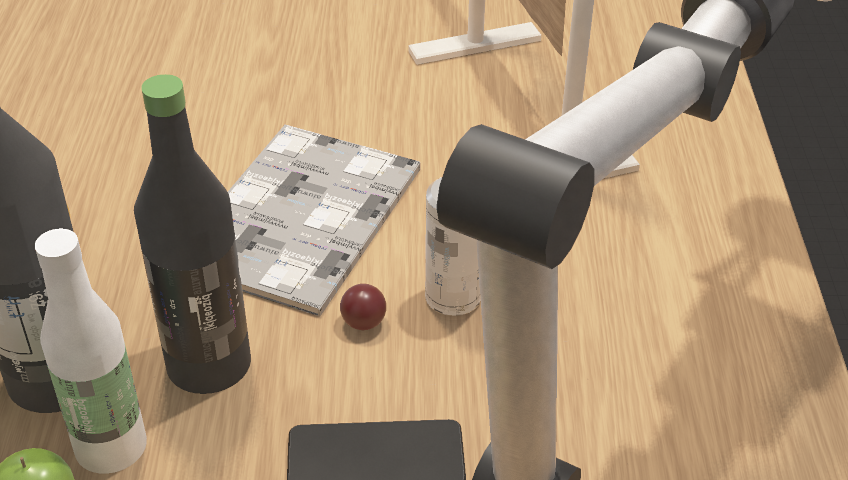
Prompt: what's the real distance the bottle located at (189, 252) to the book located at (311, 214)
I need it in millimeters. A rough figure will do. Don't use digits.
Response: two hundred eighty-four millimetres

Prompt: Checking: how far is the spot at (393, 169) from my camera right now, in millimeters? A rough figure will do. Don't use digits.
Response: one thousand two hundred seventy-seven millimetres

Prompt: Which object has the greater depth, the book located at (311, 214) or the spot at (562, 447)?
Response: the book located at (311, 214)

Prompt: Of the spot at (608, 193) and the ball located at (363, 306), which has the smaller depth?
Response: the ball located at (363, 306)

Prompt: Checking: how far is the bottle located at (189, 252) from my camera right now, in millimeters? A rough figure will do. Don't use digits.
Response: nine hundred fifty millimetres

